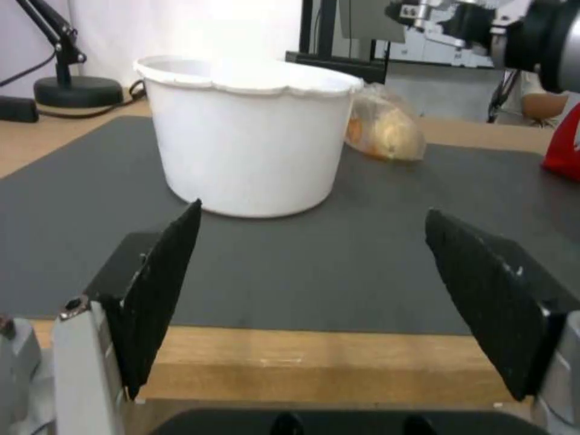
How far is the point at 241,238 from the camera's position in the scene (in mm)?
246

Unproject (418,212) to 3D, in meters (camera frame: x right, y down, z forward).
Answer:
(0.139, -0.006, 0.316)

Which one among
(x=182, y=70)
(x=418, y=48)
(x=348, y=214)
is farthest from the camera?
(x=418, y=48)

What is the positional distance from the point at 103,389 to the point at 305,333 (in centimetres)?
13.0

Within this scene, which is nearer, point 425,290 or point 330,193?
point 425,290

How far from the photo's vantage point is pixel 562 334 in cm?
7.1

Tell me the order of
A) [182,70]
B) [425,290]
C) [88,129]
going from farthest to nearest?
[88,129] → [182,70] → [425,290]

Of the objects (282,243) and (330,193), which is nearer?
(282,243)

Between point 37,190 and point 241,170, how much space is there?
0.202 metres

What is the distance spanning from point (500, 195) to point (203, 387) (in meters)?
0.394

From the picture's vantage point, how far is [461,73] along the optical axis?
115.04 inches

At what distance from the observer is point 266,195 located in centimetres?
25.8

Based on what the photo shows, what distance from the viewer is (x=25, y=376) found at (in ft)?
0.231

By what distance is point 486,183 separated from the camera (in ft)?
1.330

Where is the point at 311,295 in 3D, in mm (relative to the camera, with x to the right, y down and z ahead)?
(15, 39, 202)

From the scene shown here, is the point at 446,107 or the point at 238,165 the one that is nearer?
the point at 238,165

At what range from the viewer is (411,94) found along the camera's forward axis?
116.77 inches

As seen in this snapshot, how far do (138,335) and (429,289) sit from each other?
0.661ft

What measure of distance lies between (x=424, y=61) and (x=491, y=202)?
9.232 ft

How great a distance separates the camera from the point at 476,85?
296.5 cm

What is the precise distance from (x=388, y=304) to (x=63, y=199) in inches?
11.44

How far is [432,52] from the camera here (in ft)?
8.889

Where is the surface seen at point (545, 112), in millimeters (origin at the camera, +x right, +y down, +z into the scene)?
(1504, -476, 1708)
